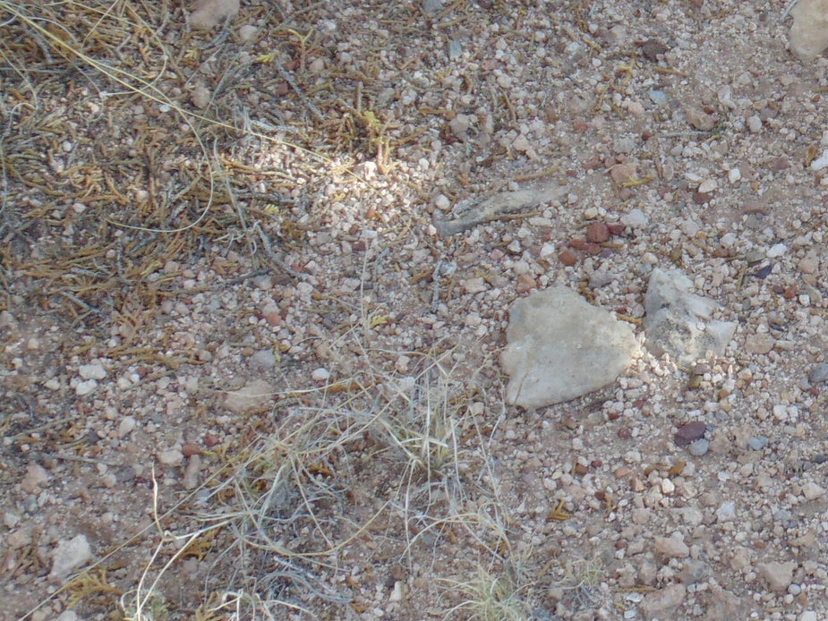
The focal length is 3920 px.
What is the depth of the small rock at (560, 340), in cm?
233.9
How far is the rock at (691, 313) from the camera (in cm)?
232.5
